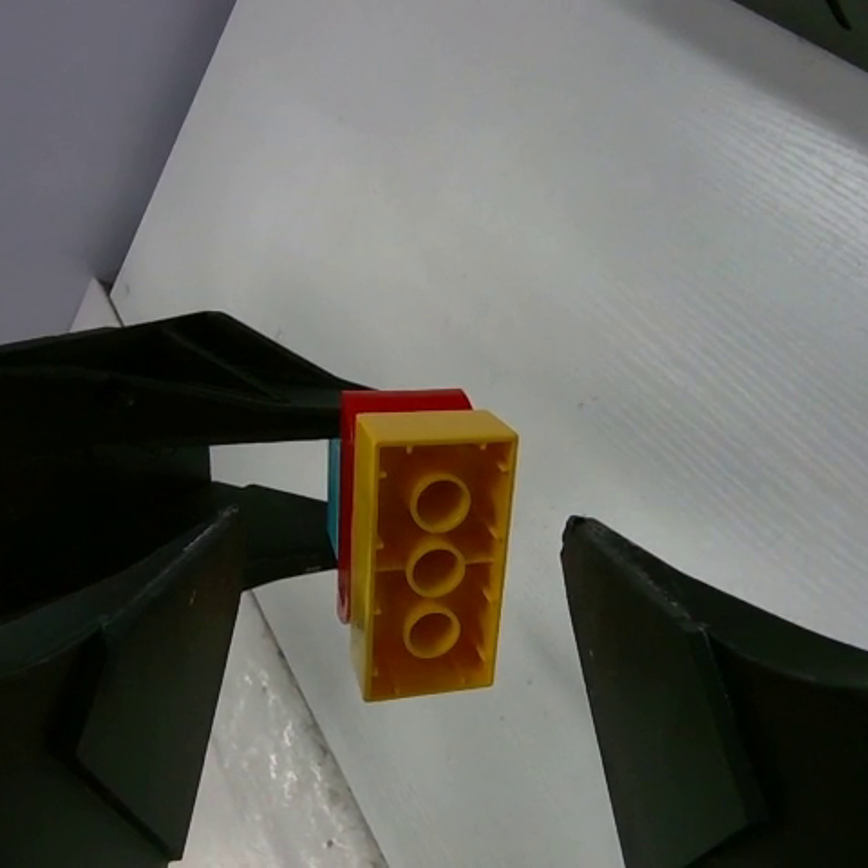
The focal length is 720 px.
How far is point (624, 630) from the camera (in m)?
0.106
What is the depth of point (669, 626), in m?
0.087
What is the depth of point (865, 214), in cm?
26.3
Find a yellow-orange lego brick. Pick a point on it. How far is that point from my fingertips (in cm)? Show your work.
Where the fingertips would meet: at (400, 531), depth ≈ 14.9 cm
Yellow-orange lego brick: at (433, 471), depth ≈ 14.9 cm
Forward = object depth − fingertip depth = 14.9 − 14.9 = 0.0 cm
Right of the fingertips ≈ 0.7 cm
Down from the fingertips ≈ -1.2 cm
Distance = √(forward² + right² + down²) = √(0.0² + 0.7² + (-1.2)²) = 1.4 cm
